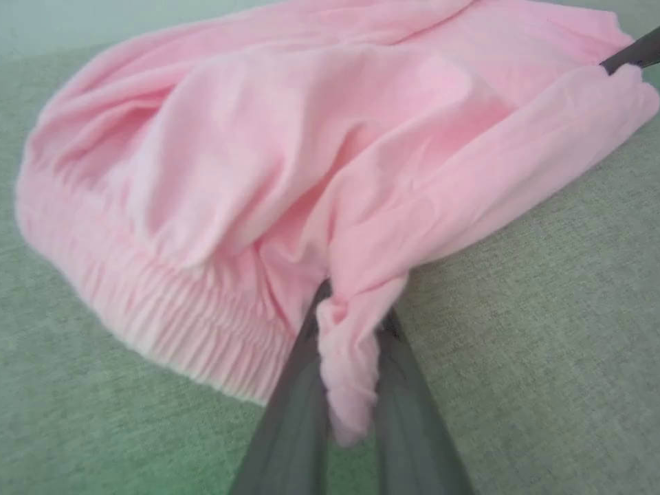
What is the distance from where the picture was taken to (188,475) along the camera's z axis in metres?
0.092

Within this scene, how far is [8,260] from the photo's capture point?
0.412 ft

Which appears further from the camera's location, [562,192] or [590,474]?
[562,192]

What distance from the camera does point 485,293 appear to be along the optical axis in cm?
11.8

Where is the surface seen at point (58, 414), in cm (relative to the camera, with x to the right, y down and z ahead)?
(-7.6, 4.7, 10.0)

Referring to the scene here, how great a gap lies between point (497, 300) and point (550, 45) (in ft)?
0.501

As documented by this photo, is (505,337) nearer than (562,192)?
Yes

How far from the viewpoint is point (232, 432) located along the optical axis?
97 millimetres

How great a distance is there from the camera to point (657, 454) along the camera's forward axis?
0.094 meters

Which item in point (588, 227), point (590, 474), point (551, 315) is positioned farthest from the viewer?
point (588, 227)

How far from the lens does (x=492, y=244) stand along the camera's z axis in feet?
0.420

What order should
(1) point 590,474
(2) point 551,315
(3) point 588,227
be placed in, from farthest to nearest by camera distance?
(3) point 588,227 > (2) point 551,315 > (1) point 590,474

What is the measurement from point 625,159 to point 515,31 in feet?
0.302

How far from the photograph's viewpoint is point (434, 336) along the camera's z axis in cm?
11.0

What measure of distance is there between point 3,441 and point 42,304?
0.040 m

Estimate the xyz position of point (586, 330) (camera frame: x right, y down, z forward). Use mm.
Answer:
(91, 30, 112)

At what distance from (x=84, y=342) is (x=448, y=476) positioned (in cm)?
11.1

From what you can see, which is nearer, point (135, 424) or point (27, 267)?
point (135, 424)

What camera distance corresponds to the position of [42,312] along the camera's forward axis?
4.54 inches

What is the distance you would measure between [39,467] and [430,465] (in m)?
0.104

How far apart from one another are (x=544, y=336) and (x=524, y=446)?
36mm

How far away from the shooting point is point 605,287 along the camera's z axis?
12.0cm

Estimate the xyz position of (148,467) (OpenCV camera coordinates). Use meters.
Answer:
(-0.048, 0.058, 0.093)
